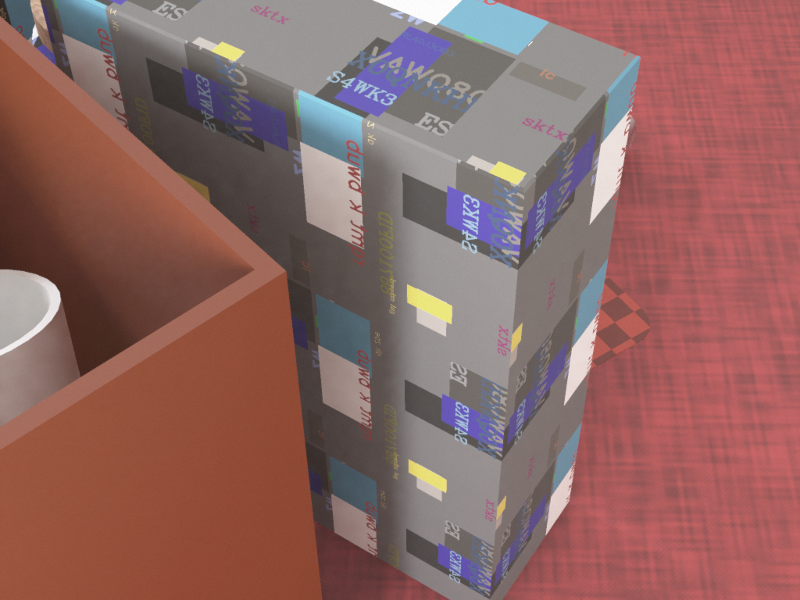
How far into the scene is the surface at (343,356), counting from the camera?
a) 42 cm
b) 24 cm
a

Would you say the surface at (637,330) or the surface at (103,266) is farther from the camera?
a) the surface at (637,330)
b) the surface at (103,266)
a

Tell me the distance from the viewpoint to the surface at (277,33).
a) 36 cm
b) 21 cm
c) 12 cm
a

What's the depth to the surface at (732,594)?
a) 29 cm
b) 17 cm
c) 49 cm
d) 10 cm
c

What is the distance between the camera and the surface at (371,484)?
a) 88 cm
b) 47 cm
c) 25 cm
b

